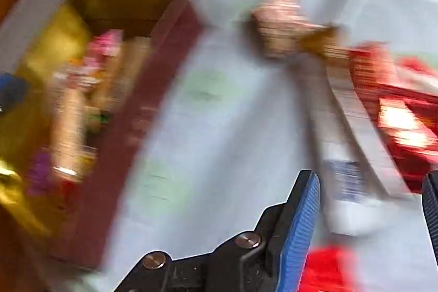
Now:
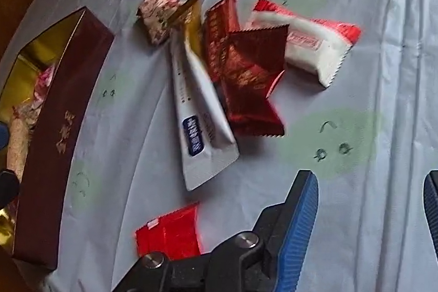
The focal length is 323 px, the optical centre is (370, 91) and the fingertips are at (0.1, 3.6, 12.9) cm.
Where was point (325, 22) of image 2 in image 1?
out of view
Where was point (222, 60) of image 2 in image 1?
[375, 111]
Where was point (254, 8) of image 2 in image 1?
[402, 63]
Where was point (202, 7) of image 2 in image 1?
[342, 41]
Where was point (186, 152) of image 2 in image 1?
[334, 194]
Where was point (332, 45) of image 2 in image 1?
out of view
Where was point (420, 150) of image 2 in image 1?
out of view
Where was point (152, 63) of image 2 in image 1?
[269, 79]
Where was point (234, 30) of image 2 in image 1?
[390, 84]
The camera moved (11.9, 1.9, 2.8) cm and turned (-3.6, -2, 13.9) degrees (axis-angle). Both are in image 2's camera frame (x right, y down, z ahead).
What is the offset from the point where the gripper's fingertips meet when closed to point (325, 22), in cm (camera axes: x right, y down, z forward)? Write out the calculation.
In image 1: out of view, so can't triangulate
Depth by eye: about 21.6 cm
Right of the camera = (x - centre x) * depth / focal length = (325 - 370) * 21.6 / 323 = -3.0 cm
Down from the camera = (y - centre y) * depth / focal length = (22 - 91) * 21.6 / 323 = -4.6 cm
Offset = (right, down, depth) - fingertips = (-3.0, -4.6, 21.6) - (0.1, 3.6, 12.9) = (-3.1, -8.2, 8.7) cm
Would the fingertips close on that exact spot? no
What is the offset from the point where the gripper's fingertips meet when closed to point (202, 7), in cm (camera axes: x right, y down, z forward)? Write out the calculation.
In image 1: (342, 41)
Lens distortion: too large to triangulate
Depth by eye: about 26.6 cm
Right of the camera: about -15.7 cm
Down from the camera: about -7.9 cm
Offset = (right, down, depth) - fingertips = (-15.7, -7.9, 26.6) - (0.1, 3.6, 12.9) = (-15.8, -11.5, 13.7) cm
Would the fingertips close on that exact spot? no
